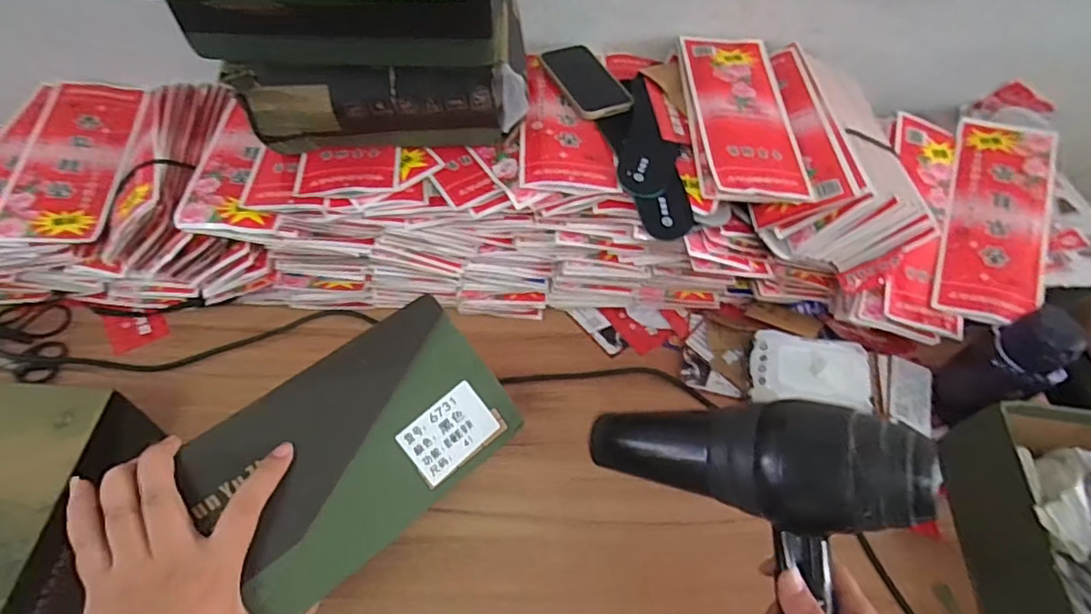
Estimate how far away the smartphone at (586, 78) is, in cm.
78.5
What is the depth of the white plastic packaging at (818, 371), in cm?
74.8
